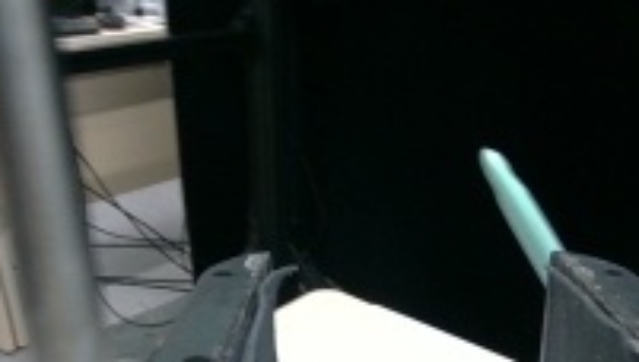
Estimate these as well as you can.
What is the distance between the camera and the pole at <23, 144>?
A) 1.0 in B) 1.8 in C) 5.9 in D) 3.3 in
C)
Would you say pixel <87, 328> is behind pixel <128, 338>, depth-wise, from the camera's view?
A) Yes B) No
B)
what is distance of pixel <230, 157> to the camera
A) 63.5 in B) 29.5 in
A)
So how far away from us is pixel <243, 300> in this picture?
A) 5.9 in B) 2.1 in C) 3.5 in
C)
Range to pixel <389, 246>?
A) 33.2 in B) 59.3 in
B)
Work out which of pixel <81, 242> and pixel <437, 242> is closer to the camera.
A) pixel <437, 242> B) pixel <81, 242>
B)
